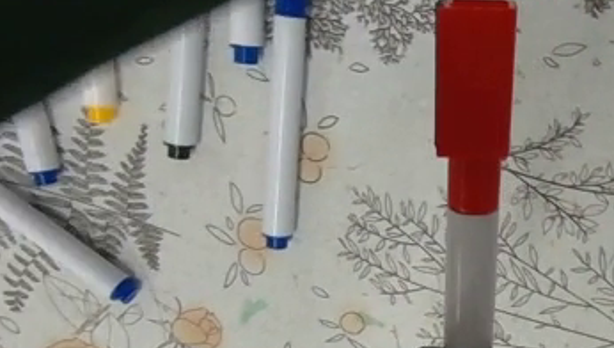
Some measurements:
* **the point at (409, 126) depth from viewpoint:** 23.4 centimeters
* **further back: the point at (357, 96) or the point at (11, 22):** the point at (357, 96)
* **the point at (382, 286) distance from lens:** 24.7 centimeters
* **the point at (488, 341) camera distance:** 13.2 centimeters
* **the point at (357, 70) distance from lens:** 23.7 centimeters
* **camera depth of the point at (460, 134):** 12.1 centimeters
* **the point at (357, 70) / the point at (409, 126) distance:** 2.3 centimeters
